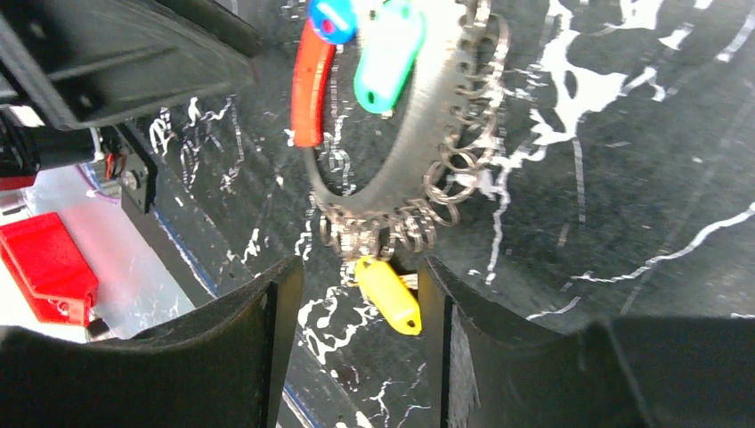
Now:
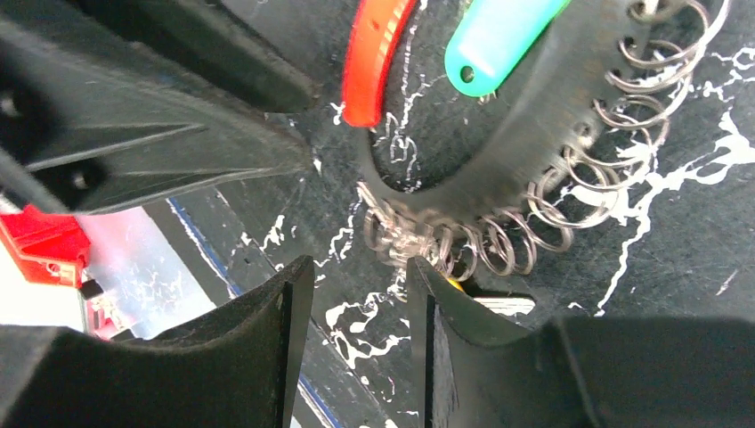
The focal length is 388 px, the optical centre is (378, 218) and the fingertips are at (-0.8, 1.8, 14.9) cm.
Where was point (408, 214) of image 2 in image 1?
[348, 214]
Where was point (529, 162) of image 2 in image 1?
[422, 159]
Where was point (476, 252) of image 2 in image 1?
[399, 238]
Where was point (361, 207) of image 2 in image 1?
[315, 212]
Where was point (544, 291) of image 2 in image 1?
[452, 263]
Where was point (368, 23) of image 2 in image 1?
[303, 67]
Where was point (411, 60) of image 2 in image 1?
[338, 90]
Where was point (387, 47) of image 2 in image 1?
[319, 83]
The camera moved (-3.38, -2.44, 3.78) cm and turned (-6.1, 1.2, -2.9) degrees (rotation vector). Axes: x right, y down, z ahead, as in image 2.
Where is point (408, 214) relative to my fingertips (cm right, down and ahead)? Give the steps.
Same point in image 1: (348, 214)
Lens distortion: small
With the camera's turn undone = (348, 214) rotated by (6.1, -1.2, 2.9) degrees = (341, 171)
Disparity in x = 341 − 408 = -67 px
Pixels from centre = 341 − 378 = -37 px
Depth = (focal length × move right − pixels from centre × move ahead) ÷ disparity = (388 × (-3.38) − (-37) × 3.78) ÷ (-67) = (-1311.44 − (-139.86)) ÷ (-67) = -1171.58 ÷ (-67) = 17.5 cm
Right of the camera = (x − centre x) × depth ÷ focal length = (408 − 378) × 17.5 ÷ 388 = 1.4 cm
Down from the camera = (y − centre y) × depth ÷ focal length = (214 − 218) × 17.5 ÷ 388 = -0.2 cm
Offset = (right, down, depth) − fingertips = (1.4, -0.2, 17.5) − (-0.8, 1.8, 14.9) = (2.2, -2.0, 2.6) cm
Is that point where the fingertips would close? no
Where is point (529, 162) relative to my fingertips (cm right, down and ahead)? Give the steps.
Same point in image 1: (422, 159)
Lens distortion: small
With the camera's turn undone = (422, 159) rotated by (6.1, -1.2, 2.9) degrees = (419, 118)
Disparity in x = 419 − 529 = -110 px
Pixels from centre = 419 − 378 = 41 px
Depth = (focal length × move right − pixels from centre × move ahead) ÷ disparity = (388 × (-3.38) − 41 × 3.78) ÷ (-110) = (-1311.44 − 154.98) ÷ (-110) = -1466.42 ÷ (-110) = 13.3 cm
Right of the camera = (x − centre x) × depth ÷ focal length = (529 − 378) × 13.3 ÷ 388 = 5.2 cm
Down from the camera = (y − centre y) × depth ÷ focal length = (162 − 218) × 13.3 ÷ 388 = -1.9 cm
Offset = (right, down, depth) − fingertips = (5.2, -1.9, 13.3) − (-0.8, 1.8, 14.9) = (6.0, -3.7, -1.6) cm
Is that point where the fingertips would close? no
